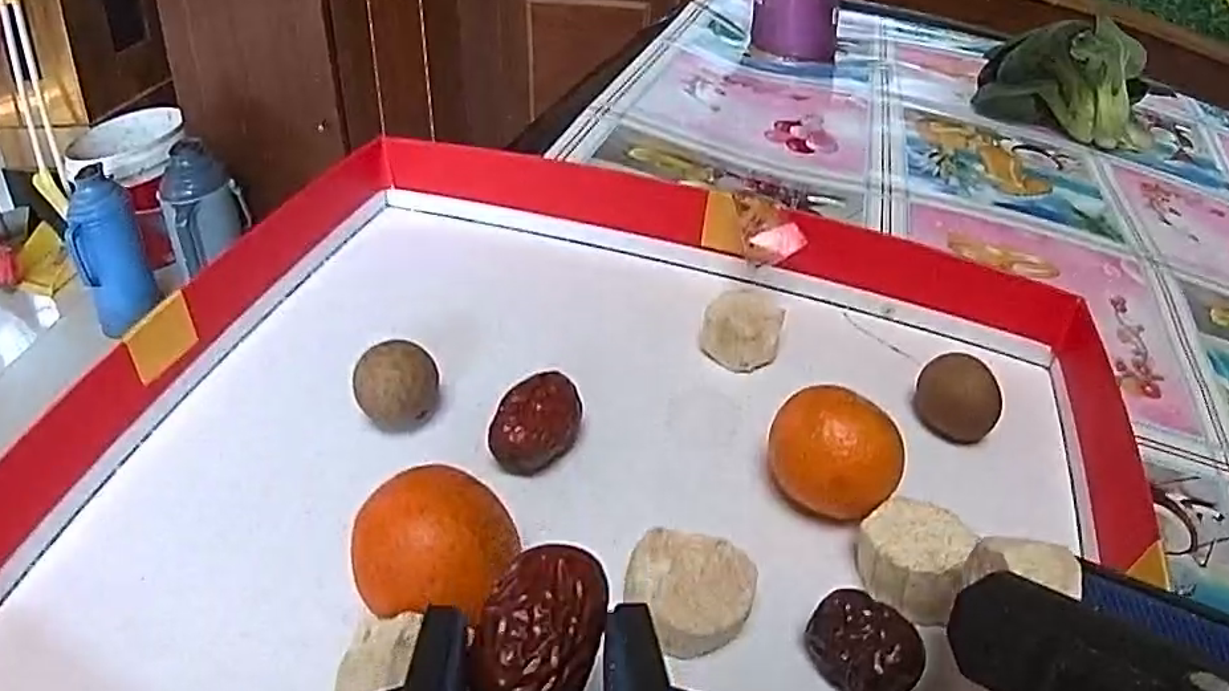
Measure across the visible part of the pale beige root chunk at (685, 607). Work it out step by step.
True span ~ 2.5 cm
Opposite edges: (678, 656), (698, 534)
Apparent span = sqrt((698 - 678)**2 + (656 - 534)**2) = 124 px
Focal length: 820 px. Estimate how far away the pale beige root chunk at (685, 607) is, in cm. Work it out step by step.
Depth = focal length * true span / apparent span = 820 * 2.5 / 124 = 16.5 cm
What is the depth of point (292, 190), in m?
1.589
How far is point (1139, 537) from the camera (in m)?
0.155
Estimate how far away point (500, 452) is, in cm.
19.3
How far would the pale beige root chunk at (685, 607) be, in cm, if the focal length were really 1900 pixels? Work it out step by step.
Depth = focal length * true span / apparent span = 1900 * 2.5 / 124 = 38.3 cm
